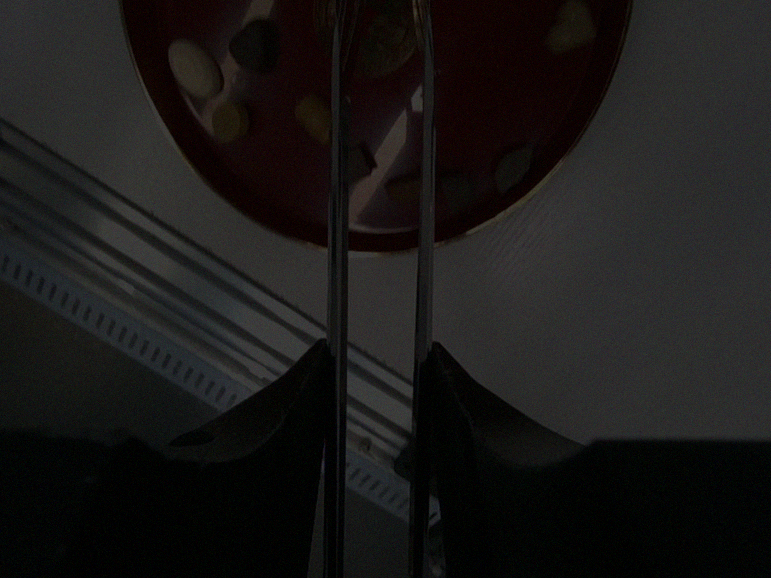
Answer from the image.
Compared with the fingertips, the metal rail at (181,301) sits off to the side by 6.7 inches to the left.
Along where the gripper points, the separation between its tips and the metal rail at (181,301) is 6.3 inches.
